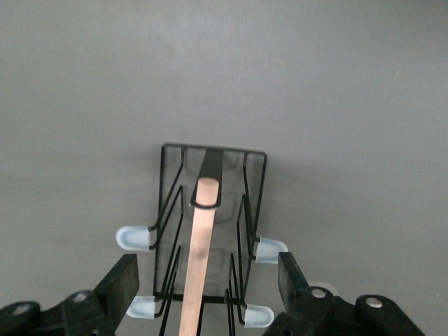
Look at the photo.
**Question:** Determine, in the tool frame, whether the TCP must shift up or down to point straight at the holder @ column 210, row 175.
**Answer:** up

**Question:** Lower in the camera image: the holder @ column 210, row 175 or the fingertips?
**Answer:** the fingertips

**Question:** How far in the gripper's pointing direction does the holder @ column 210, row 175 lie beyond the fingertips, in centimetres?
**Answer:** 3

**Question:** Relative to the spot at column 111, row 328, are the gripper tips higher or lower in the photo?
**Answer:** higher

